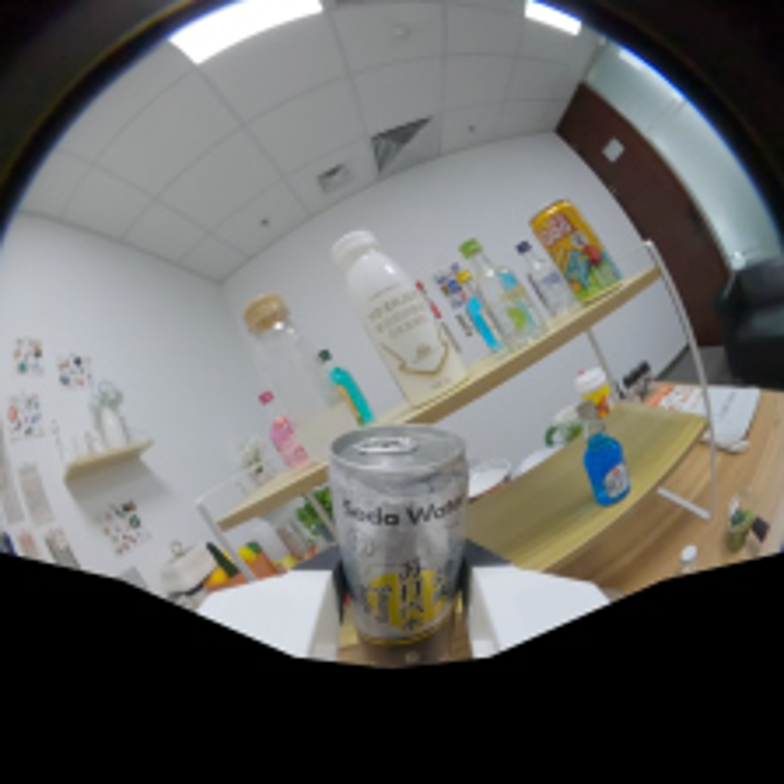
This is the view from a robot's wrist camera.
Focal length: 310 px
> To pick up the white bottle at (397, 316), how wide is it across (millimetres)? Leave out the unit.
49
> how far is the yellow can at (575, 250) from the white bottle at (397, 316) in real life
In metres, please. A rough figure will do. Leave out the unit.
0.17
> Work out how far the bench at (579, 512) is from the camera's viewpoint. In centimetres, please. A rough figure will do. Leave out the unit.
24
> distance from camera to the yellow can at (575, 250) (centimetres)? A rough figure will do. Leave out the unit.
20
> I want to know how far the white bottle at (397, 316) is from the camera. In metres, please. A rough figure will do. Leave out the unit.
0.21
